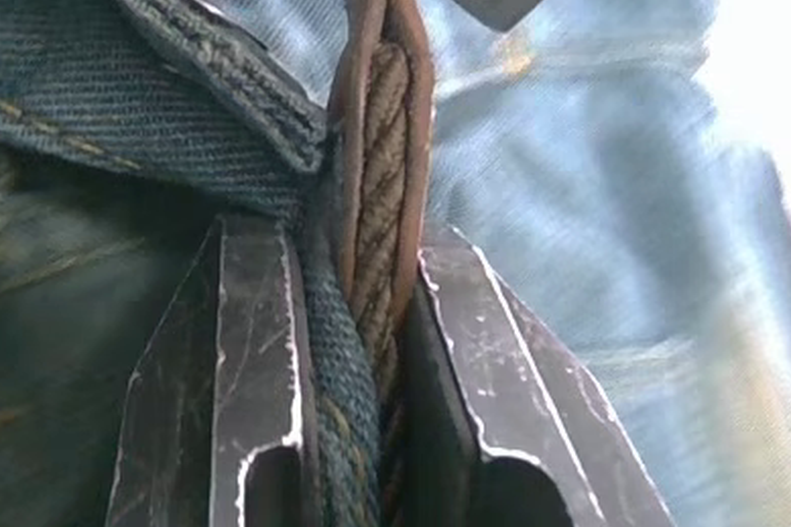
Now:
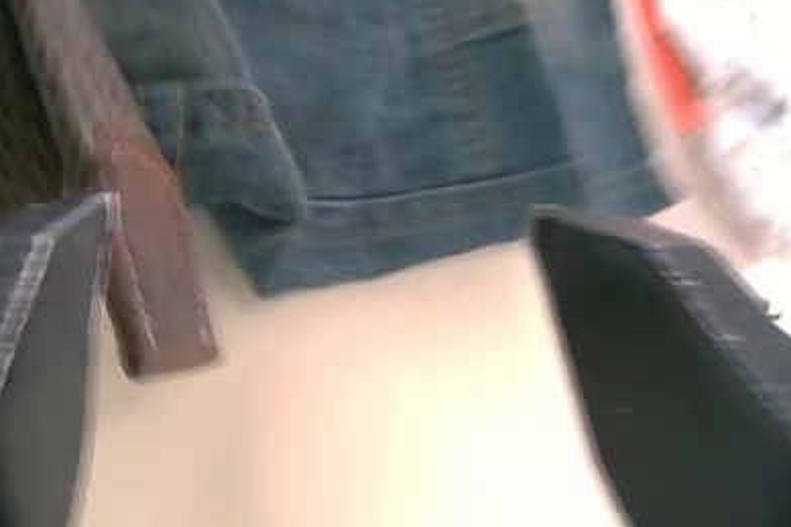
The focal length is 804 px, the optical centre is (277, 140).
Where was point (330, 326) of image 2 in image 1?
out of view
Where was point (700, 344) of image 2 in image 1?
on the gripper
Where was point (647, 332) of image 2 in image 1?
on the gripper
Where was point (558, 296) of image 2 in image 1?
on the gripper
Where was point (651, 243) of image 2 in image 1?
on the gripper
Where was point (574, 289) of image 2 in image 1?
on the gripper
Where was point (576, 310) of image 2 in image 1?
on the gripper
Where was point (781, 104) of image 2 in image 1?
out of view
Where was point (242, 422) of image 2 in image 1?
out of view
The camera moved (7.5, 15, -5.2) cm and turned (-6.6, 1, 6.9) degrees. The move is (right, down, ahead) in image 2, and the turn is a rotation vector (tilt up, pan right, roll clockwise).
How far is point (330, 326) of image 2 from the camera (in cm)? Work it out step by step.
In image 1: out of view, so can't triangulate
Estimated depth ≈ 23.1 cm
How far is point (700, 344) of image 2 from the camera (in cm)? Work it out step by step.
In image 1: it moves with the camera, so can't triangulate
Estimated depth ≈ 6.8 cm
